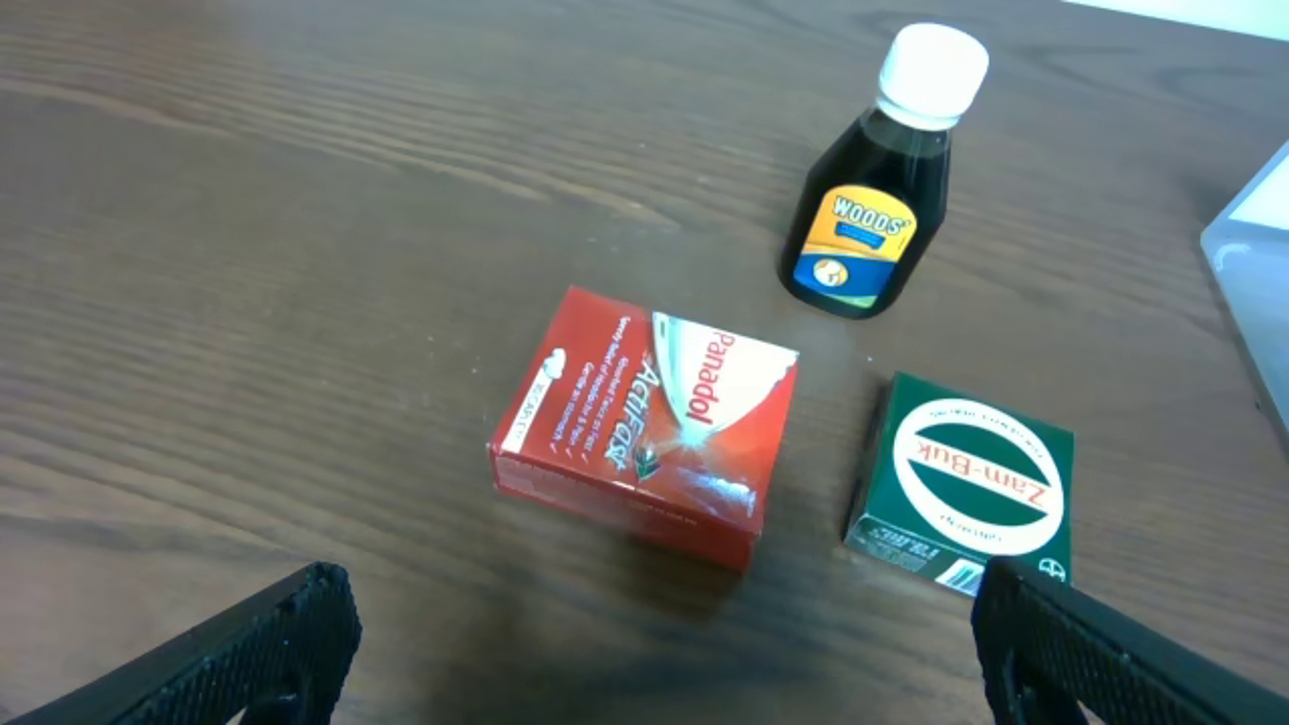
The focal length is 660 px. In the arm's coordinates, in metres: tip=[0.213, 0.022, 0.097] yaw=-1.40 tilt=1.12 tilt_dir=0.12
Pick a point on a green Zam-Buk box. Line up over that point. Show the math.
Green Zam-Buk box: pixel (967, 474)
Going straight down, the gripper lands at: (602, 723)
Gap right in the picture ≈ 0.115 m
Gap up in the picture ≈ 0.071 m
Picture right, in the arm's axes = (cos(yaw), sin(yaw)) = (cos(-1.40), sin(-1.40)) = (0.170, -0.985)
Picture up, in the arm's axes = (-sin(yaw), cos(yaw)) = (0.985, 0.170)
Move = gap right · picture right + gap up · picture up = 0.115 · (0.170, -0.985) + 0.071 · (0.985, 0.170) = (0.089, -0.101) m
Target = tip + move = (0.213, 0.022) + (0.089, -0.101) = (0.302, -0.079) m
Length of the move = √(0.089² + (-0.101)²) = 0.135 m
Lined up to begin with (within 0.02 m)? 0.135 ≥ 0.02, so no
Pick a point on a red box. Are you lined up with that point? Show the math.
Red box: pixel (645, 423)
Going straight down, the gripper lands at: (602, 723)
Gap right in the picture ≈ 0.009 m
Gap up in the picture ≈ 0.080 m
Picture right, in the arm's axes = (cos(yaw), sin(yaw)) = (cos(-1.40), sin(-1.40)) = (0.170, -0.985)
Picture up, in the arm's axes = (-sin(yaw), cos(yaw)) = (0.985, 0.170)
Move = gap right · picture right + gap up · picture up = 0.009 · (0.170, -0.985) + 0.080 · (0.985, 0.170) = (0.080, 0.005) m
Target = tip + move = (0.213, 0.022) + (0.080, 0.005) = (0.293, 0.027) m
Length of the move = √(0.080² + 0.005²) = 0.080 m
Lined up (within 0.02 m)? 0.080 ≥ 0.02, so no
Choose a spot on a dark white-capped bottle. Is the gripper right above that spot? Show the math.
Dark white-capped bottle: pixel (883, 182)
Going straight down, the gripper lands at: (602, 723)
Gap right in the picture ≈ 0.088 m
Gap up in the picture ≈ 0.160 m
Picture right, in the arm's axes = (cos(yaw), sin(yaw)) = (cos(-1.40), sin(-1.40)) = (0.170, -0.985)
Picture up, in the arm's axes = (-sin(yaw), cos(yaw)) = (0.985, 0.170)
Move = gap right · picture right + gap up · picture up = 0.088 · (0.170, -0.985) + 0.160 · (0.985, 0.170) = (0.173, -0.059) m
Target = tip + move = (0.213, 0.022) + (0.173, -0.059) = (0.386, -0.037) m
Length of the move = √(0.173² + (-0.059)²) = 0.183 m
Lined up (within 0.02 m)? 0.183 ≥ 0.02, so no
